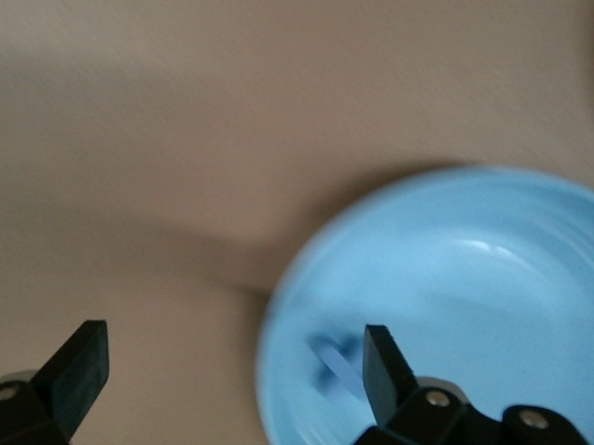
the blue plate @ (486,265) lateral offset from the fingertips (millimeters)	120 right
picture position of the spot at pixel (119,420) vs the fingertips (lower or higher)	lower
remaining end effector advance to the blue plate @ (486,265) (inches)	2.0
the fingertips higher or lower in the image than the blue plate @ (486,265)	lower
